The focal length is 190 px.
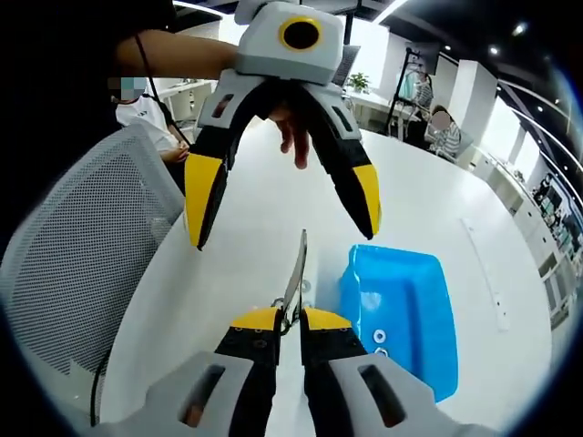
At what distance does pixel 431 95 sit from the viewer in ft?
4.802

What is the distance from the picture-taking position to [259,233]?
0.253 m

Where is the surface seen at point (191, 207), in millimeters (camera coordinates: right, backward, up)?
(-51, -89, 8)

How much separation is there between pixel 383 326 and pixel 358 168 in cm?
17.0

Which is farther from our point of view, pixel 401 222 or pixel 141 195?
pixel 401 222

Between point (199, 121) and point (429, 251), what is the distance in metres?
0.347

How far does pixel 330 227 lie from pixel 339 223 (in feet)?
0.060

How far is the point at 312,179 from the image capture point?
35.7cm

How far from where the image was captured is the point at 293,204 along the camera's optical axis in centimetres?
30.1

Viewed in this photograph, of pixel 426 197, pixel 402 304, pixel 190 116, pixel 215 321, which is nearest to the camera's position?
pixel 215 321

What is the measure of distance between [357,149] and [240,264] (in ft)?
0.573

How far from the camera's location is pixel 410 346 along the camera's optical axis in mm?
155

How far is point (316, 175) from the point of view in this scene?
14.56 inches

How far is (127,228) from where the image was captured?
0.191m

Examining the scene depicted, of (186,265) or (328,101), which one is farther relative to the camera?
(186,265)

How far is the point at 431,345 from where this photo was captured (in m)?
0.138

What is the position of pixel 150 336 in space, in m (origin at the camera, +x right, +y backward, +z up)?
(-0.150, -0.136, -0.120)

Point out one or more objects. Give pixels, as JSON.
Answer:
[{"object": "mesh chair", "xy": [83, 274]}]
